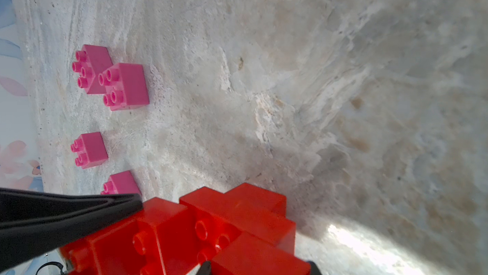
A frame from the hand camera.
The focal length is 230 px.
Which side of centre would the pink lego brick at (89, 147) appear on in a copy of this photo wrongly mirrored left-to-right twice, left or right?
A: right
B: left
B
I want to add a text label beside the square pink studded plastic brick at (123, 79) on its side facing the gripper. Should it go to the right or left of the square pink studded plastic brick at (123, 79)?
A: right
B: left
A
